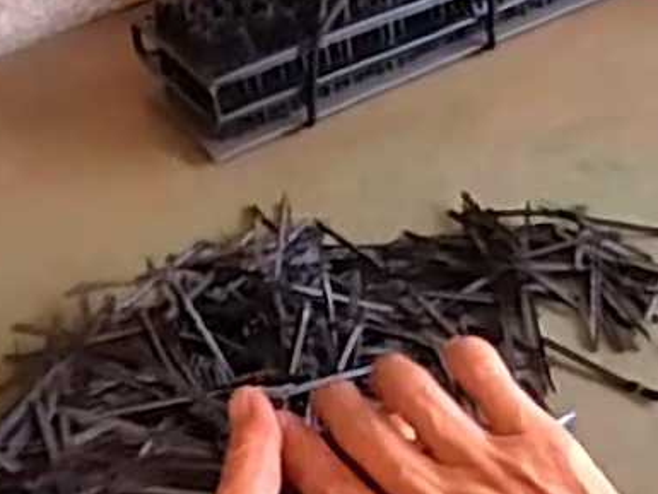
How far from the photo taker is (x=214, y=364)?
681 mm

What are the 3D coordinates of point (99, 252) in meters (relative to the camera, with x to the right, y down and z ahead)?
(-0.168, 0.002, 0.853)

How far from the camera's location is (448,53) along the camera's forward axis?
1.038 m

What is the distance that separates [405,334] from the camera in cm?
76.6

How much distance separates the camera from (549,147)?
0.920 meters

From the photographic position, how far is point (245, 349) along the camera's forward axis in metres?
0.694

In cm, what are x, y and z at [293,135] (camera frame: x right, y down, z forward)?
(-3.0, -9.6, 97.0)

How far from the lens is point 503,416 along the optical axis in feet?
1.253

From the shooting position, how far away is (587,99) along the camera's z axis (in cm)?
102.7

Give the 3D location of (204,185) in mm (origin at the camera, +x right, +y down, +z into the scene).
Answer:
(-100, -51, 927)

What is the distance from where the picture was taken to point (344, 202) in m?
0.898

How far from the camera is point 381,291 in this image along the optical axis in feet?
2.605
